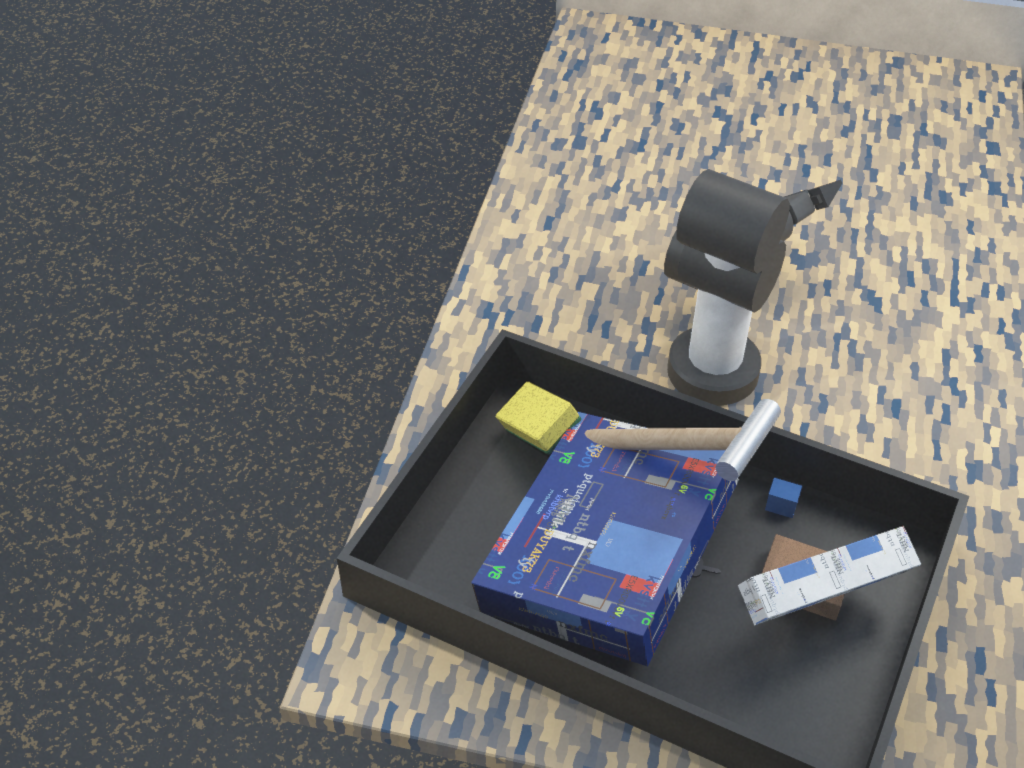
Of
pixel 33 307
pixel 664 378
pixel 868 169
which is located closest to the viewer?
pixel 664 378

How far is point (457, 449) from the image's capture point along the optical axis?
1610 mm

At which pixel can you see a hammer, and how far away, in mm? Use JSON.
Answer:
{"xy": [700, 439], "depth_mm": 1433}

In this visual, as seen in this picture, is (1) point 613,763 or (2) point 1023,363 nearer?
(1) point 613,763

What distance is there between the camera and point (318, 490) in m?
2.657

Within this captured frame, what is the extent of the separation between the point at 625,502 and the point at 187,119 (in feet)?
8.080

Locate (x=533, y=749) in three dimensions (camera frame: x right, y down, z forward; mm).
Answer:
(22, 380, 1338)

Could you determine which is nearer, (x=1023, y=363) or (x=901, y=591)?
(x=901, y=591)

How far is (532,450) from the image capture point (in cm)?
160.9

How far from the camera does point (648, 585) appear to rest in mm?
1369

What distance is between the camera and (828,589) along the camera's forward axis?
4.461 ft

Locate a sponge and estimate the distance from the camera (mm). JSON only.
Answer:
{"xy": [538, 417], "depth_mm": 1564}

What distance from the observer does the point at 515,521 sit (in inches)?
57.73

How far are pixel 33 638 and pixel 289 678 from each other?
0.497 meters

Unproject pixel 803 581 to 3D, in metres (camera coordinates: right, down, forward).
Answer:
(0.307, 0.208, 1.356)

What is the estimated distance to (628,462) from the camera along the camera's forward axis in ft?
4.940

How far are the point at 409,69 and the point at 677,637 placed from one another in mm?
2608

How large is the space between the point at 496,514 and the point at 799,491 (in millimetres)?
361

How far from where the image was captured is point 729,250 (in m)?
1.460
